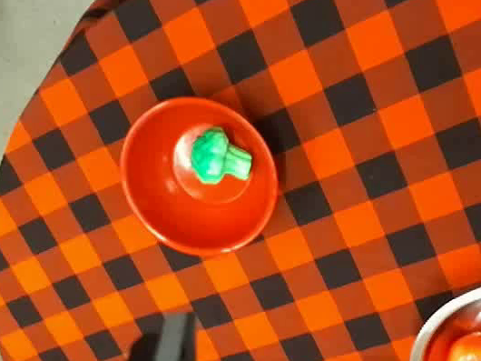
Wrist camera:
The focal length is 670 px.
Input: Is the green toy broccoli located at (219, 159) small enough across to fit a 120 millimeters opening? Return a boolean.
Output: True
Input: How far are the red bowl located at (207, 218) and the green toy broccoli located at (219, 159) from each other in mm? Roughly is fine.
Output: 101 millimeters
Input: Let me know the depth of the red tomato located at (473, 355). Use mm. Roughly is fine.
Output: 652 millimeters
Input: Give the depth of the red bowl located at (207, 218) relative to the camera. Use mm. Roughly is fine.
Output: 710 millimeters
